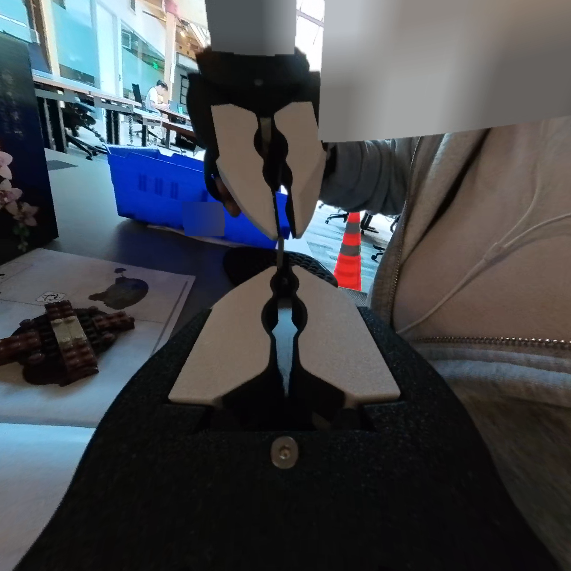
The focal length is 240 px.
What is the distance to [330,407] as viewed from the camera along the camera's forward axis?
6.9 cm

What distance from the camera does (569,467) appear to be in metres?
0.096

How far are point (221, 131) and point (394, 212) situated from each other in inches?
10.82

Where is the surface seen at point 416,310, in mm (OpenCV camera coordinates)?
(98, 19, 181)

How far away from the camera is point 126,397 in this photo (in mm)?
65

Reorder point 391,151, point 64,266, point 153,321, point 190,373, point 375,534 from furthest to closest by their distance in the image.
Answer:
point 391,151 → point 64,266 → point 153,321 → point 190,373 → point 375,534

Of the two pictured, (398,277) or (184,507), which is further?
(398,277)

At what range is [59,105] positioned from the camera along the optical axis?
226.8 cm

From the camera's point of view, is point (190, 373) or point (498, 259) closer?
point (190, 373)

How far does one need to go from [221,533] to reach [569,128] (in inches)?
9.15

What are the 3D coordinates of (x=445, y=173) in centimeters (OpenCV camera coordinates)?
(12.9, -9.0, 19.4)

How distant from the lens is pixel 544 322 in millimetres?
119

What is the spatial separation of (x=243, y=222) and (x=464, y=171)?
1.010 feet

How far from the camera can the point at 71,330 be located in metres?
0.188

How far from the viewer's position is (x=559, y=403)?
9.8 centimetres

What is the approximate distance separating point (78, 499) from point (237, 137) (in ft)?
0.517

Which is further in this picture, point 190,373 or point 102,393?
point 102,393

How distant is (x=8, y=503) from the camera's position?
0.361 ft

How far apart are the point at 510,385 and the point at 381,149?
0.278 m

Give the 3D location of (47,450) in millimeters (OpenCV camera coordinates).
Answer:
(-128, 88, 129)

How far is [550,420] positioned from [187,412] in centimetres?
14.5

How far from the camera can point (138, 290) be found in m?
0.265

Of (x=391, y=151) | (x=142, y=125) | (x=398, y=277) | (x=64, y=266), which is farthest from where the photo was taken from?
(x=142, y=125)
